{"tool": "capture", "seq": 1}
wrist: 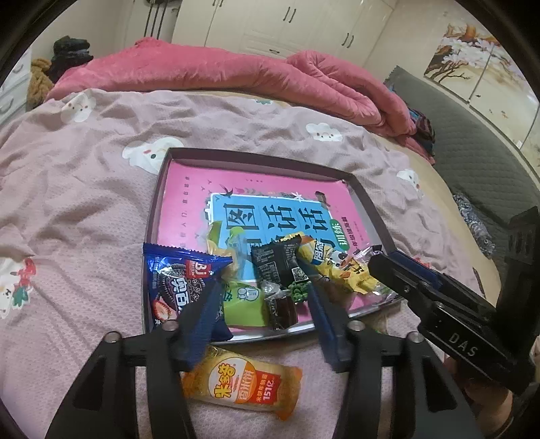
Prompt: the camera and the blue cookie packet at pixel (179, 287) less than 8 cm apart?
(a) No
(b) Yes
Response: a

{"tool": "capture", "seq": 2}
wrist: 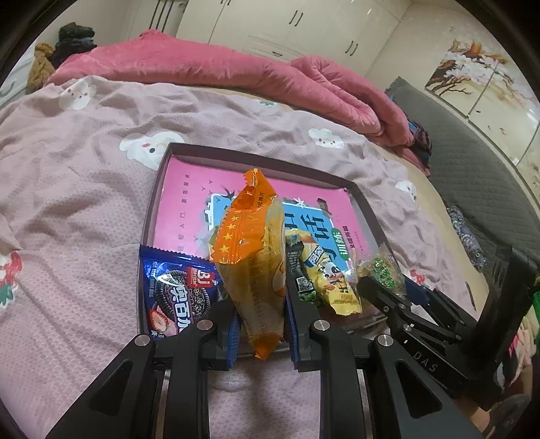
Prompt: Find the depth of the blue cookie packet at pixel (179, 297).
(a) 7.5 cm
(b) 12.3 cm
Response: b

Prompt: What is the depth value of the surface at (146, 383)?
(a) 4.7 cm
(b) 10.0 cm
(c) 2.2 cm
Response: a

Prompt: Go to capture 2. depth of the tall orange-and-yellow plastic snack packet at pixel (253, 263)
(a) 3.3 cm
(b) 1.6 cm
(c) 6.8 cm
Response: c

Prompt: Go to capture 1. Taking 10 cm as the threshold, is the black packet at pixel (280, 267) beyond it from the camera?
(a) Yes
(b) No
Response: a

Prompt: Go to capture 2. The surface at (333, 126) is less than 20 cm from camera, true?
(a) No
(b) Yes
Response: a

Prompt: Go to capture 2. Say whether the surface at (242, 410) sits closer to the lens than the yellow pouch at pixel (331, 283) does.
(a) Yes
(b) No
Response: a

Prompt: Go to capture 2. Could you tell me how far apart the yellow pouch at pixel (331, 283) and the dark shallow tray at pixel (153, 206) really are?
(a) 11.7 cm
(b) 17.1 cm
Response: b

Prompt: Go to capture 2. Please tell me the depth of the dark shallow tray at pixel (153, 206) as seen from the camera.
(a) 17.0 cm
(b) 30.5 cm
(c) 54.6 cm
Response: a

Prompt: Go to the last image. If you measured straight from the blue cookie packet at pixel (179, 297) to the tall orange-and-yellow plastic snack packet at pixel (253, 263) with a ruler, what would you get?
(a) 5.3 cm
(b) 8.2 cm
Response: b

